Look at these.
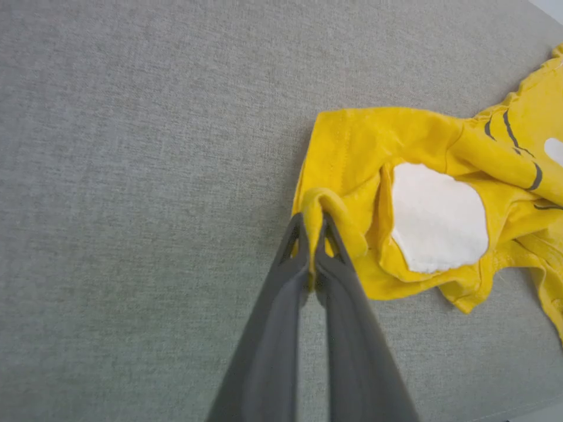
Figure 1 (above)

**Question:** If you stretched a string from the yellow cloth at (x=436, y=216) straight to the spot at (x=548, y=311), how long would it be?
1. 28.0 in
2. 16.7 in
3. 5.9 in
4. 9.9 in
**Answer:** 3. 5.9 in

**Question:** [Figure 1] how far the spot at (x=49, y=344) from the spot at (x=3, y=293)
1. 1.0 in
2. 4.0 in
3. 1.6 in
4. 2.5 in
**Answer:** 1. 1.0 in

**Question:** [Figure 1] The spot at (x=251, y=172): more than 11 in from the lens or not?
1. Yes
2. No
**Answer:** 2. No

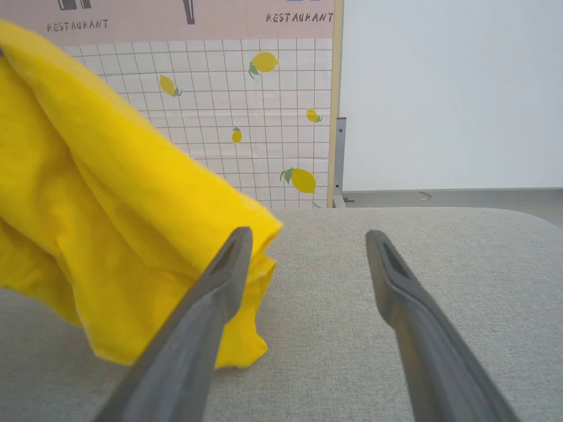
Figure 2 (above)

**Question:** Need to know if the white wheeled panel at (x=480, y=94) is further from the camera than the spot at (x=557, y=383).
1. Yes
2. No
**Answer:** 1. Yes

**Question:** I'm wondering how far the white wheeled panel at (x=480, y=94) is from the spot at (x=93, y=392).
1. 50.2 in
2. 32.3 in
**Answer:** 1. 50.2 in

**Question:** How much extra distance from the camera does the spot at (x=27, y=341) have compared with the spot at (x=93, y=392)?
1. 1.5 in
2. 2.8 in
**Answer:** 1. 1.5 in

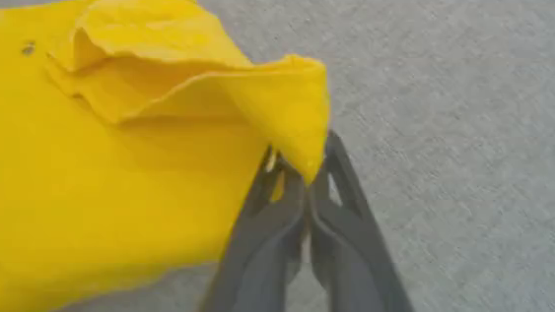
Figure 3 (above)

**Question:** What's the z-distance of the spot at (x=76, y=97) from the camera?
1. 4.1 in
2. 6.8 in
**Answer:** 2. 6.8 in

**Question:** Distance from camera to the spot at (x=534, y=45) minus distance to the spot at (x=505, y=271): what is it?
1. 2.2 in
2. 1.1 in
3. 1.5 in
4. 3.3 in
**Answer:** 2. 1.1 in

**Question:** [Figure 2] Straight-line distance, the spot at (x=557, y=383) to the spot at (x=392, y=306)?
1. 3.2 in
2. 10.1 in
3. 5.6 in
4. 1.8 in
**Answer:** 2. 10.1 in

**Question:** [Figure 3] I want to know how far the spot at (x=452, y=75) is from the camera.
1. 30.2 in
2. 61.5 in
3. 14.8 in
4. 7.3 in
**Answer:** 4. 7.3 in

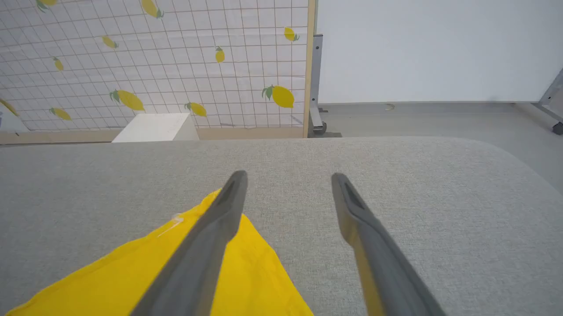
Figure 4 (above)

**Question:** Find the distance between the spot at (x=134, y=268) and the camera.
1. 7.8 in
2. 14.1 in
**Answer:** 1. 7.8 in

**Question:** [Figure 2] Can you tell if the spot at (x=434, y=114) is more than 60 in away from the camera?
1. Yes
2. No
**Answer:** 2. No

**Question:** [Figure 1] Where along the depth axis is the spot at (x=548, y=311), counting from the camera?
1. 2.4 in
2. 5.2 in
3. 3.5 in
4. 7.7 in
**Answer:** 4. 7.7 in

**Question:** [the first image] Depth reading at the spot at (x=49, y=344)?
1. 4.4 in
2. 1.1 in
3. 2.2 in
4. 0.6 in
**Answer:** 1. 4.4 in

